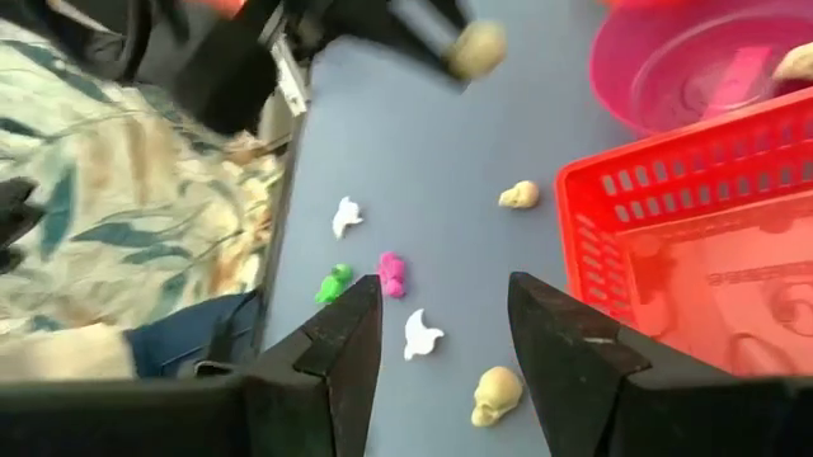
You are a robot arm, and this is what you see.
Please find the distance between the pink bowl at (x=684, y=59) and the gripper's fingertips.
A) 14.5 centimeters
B) 22.6 centimeters
C) 9.3 centimeters
Answer:
B
Please find the distance between the red basket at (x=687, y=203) and the gripper's fingertips.
A) 32.5 centimeters
B) 3.4 centimeters
C) 7.2 centimeters
D) 15.3 centimeters
Answer:
D
Please find the distance between the skull at (x=498, y=392) and the gripper's fingertips.
A) 12.4 centimeters
B) 6.3 centimeters
Answer:
A
